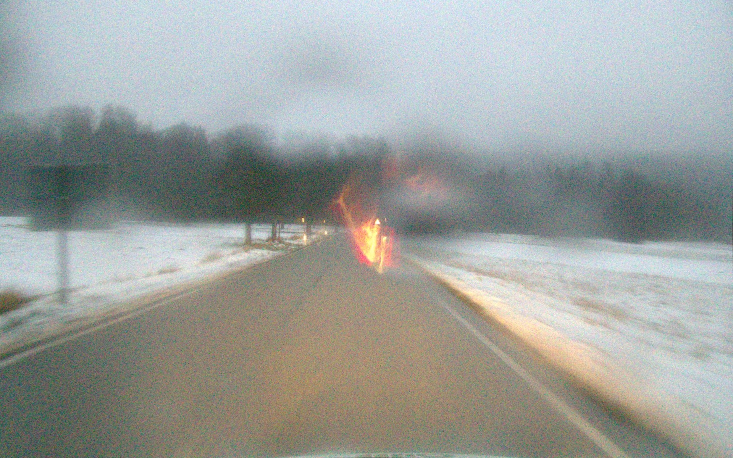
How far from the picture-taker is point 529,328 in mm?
9342

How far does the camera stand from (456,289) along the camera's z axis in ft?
50.1

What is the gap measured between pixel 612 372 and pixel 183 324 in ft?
21.0

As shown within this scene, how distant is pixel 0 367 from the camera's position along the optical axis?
694 centimetres

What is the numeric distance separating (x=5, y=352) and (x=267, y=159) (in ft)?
114

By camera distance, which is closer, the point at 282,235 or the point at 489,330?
the point at 489,330

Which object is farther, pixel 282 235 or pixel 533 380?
pixel 282 235

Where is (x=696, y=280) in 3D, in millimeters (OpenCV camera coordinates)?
(17091, 2780, 32517)

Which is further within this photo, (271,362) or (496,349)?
(496,349)

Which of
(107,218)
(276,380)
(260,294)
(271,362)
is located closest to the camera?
(276,380)

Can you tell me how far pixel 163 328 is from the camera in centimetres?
953

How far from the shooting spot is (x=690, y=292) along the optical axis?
25.1 metres

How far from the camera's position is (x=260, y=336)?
8.82 meters

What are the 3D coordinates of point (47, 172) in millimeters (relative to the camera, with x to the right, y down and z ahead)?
(-7634, -1181, 14481)

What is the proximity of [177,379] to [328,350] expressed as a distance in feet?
6.81

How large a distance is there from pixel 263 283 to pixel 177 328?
23.5 feet

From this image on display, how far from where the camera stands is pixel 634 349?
31.1 feet

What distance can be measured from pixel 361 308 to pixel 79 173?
7.75 meters

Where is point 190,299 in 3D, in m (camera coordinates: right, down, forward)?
(-3.98, 1.54, 13.46)

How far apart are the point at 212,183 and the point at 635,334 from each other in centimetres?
3371

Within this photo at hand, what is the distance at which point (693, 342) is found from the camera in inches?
457

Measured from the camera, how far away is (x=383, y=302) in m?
12.6

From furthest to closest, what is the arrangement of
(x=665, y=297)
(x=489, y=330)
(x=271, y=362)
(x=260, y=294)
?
(x=665, y=297)
(x=260, y=294)
(x=489, y=330)
(x=271, y=362)
